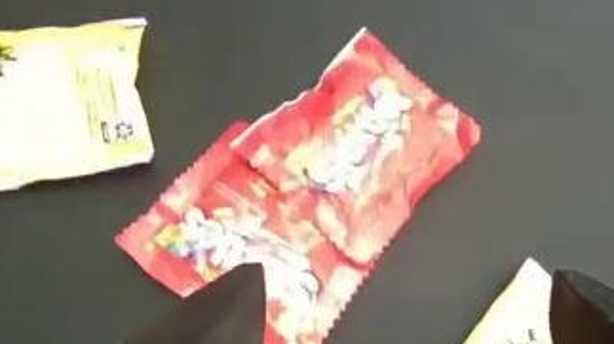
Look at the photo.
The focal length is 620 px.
**What is the current distance between the fingertips and the yellow packet at 50,97? [cm]**
Distance from the claw tips to the yellow packet at 50,97 is estimated at 19.1 cm.

**tcp to the red packet at 308,202 along the approach axis, how far
[cm]**
Counting only the direction the gripper points, the red packet at 308,202 is ahead of the jaw tips by 12.9 cm.

**So is the red packet at 308,202 left of the fingers, or right of them?**
In this image, the red packet at 308,202 sits on the gripper's left.

